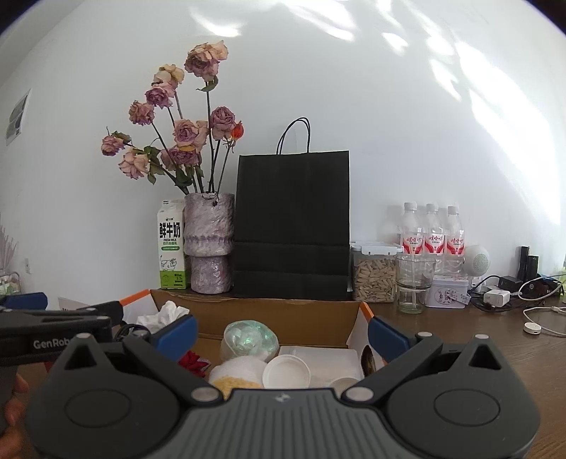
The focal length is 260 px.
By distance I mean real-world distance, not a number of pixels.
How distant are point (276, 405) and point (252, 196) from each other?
1.810 feet

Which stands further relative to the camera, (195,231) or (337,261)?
(195,231)

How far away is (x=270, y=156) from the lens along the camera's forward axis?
0.57 metres

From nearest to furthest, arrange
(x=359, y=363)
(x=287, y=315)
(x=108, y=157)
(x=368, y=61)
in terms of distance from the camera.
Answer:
1. (x=359, y=363)
2. (x=287, y=315)
3. (x=368, y=61)
4. (x=108, y=157)

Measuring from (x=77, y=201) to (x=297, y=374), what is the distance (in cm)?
107.9

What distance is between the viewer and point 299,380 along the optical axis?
20.7 centimetres

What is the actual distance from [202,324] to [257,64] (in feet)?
2.32

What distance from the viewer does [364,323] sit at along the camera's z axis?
299 millimetres

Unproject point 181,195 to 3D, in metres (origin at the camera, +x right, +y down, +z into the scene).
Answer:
(-0.296, -0.174, 0.716)

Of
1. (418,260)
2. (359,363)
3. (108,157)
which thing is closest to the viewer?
(359,363)

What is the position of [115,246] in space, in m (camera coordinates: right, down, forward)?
(-0.590, -0.028, 0.789)

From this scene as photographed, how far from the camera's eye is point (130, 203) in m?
0.75

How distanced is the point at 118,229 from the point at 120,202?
9.5 centimetres

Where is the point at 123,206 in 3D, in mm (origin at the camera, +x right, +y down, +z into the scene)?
(-537, -165, 761)

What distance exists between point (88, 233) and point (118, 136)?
48.6 centimetres

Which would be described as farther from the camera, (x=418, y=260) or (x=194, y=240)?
(x=194, y=240)

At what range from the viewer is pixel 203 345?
35.7 centimetres

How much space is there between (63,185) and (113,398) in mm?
1244

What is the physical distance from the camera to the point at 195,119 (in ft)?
2.21

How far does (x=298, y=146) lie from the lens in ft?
2.04

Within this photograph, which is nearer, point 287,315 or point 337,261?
point 287,315

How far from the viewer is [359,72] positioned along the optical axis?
57.4cm

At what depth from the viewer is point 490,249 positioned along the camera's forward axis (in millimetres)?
571
